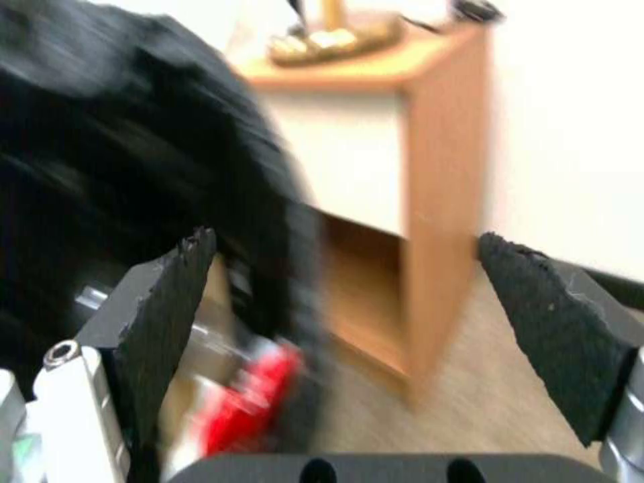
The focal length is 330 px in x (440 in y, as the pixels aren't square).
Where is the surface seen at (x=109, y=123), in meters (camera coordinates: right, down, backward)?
(-0.133, -0.055, -0.201)

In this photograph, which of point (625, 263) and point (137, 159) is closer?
point (137, 159)

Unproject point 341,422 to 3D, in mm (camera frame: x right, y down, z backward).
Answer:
(34, 248, -593)

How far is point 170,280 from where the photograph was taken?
8.5cm

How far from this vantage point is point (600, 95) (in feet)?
1.83

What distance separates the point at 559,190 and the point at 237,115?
2.300ft

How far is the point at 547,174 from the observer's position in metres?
0.65

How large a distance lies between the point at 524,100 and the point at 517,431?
0.46 meters

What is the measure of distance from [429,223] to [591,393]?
1.259ft

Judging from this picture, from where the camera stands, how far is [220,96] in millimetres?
177

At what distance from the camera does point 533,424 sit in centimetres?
53.1

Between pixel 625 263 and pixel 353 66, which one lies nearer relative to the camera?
pixel 353 66

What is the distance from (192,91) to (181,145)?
3.7 cm

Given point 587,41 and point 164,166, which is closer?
point 164,166

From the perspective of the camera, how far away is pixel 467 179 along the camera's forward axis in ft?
1.73

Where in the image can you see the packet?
(249,396)

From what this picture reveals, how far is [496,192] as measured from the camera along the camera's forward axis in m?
0.72

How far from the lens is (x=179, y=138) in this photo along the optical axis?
0.21 metres
